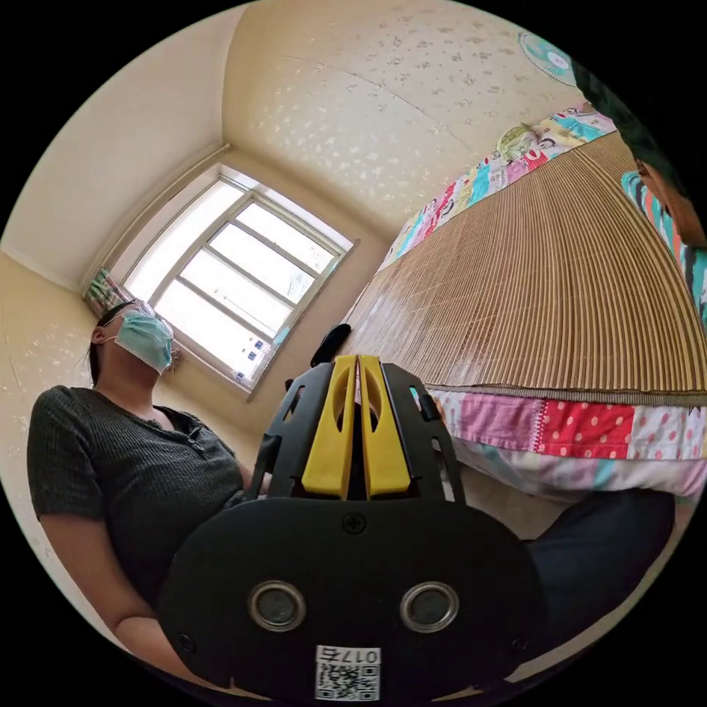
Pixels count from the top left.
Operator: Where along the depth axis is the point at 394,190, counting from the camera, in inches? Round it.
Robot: Close to 54 in.
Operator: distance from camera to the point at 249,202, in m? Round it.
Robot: About 1.74 m from the camera.
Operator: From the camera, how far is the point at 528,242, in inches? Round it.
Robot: 12 in.
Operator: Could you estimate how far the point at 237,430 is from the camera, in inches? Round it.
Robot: 58 in.
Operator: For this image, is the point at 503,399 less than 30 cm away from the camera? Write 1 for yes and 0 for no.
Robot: 1
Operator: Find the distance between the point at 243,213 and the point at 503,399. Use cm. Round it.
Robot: Somewhere around 254 cm.
